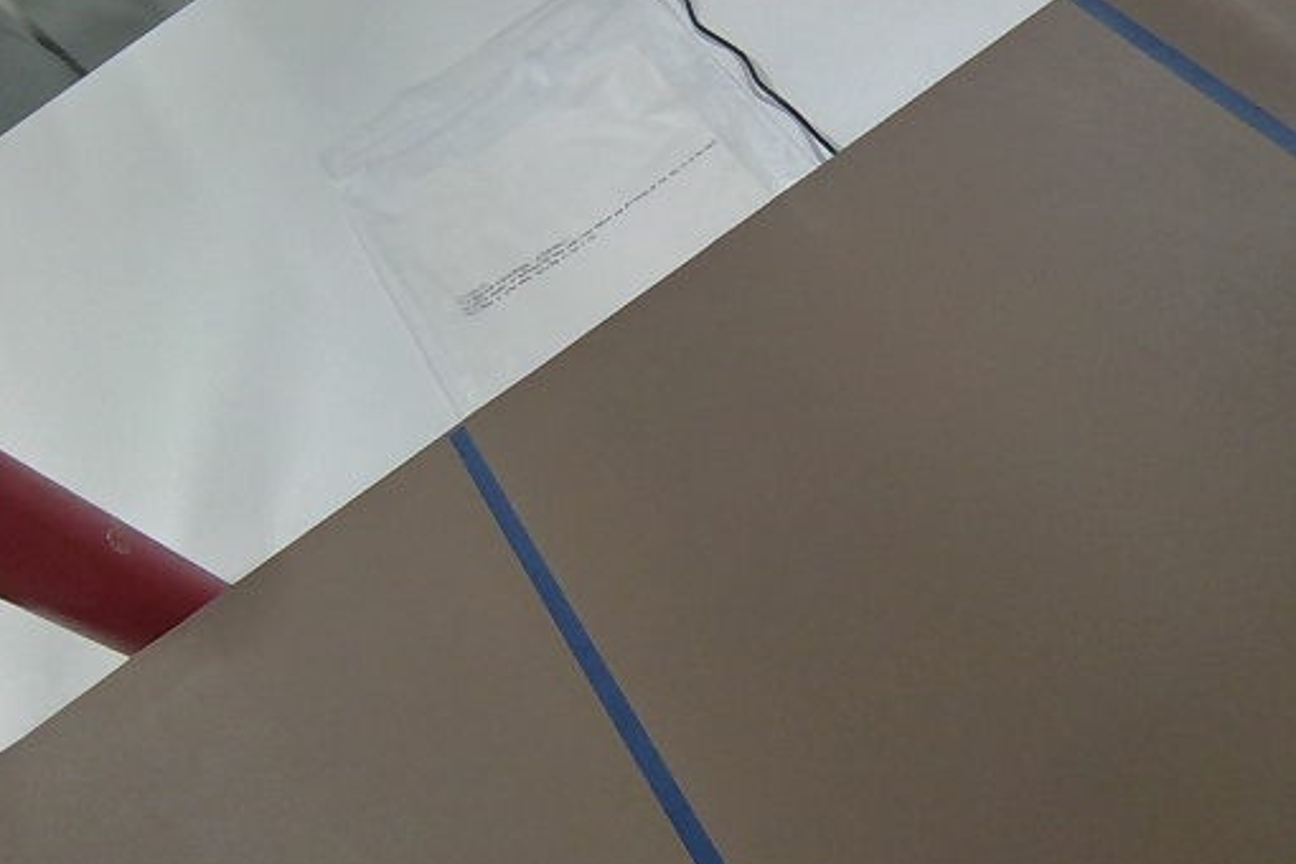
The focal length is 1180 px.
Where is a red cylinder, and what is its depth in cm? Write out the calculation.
Location: (26, 542)
Opposite edges: (23, 606), (82, 502)
Size in pixels = √((82 − 23)² + (606 − 502)²) = 120 px
True size ≈ 5.8 cm
Depth = focal length × true size ÷ size in pixels = 1180 × 5.8 ÷ 120 = 57.0 cm
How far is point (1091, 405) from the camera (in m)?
0.514
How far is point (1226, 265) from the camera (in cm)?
52.7
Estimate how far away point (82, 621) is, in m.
0.620
